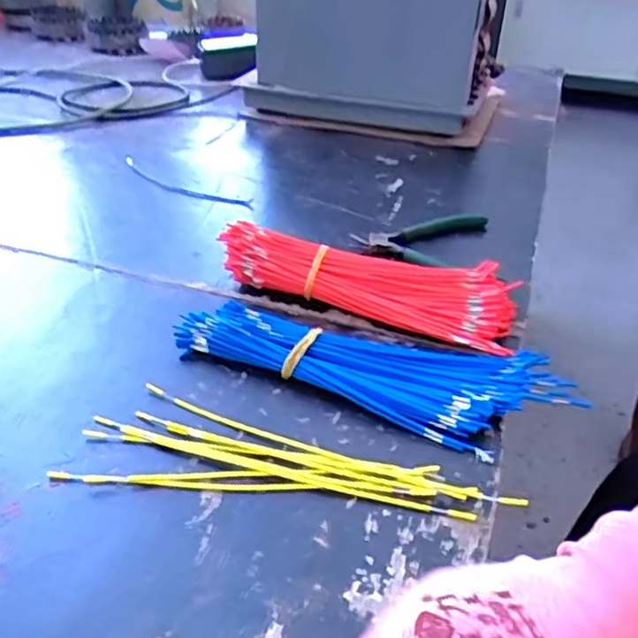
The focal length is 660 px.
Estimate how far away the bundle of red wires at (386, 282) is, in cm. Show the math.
Edge pixels: (219, 240), (517, 307)
Actual size ~ 26.1 cm
Apparent size = sqrt((517 - 219)**2 + (307 - 240)**2) = 305 px
Distance from the camera = focal length * actual size / apparent size = 660 * 26.1 / 305 = 56.5 cm
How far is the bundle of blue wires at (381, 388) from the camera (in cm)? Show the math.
Edge pixels: (174, 336), (587, 406)
Actual size ~ 30.2 cm
Apparent size = sqrt((587 - 174)**2 + (406 - 336)**2) = 419 px
Distance from the camera = focal length * actual size / apparent size = 660 * 30.2 / 419 = 47.6 cm
